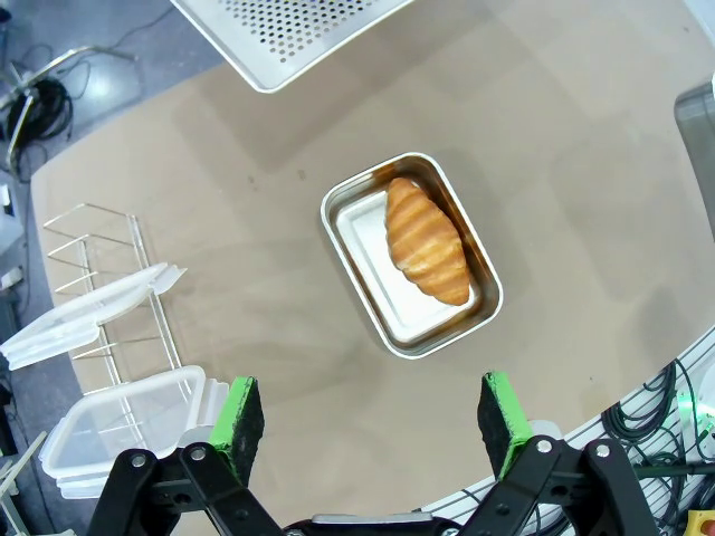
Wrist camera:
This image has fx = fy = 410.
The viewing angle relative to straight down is 4°.
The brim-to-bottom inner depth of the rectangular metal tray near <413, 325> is 54 millimeters.
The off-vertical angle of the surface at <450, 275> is 67°.
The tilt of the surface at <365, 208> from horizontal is 4°.
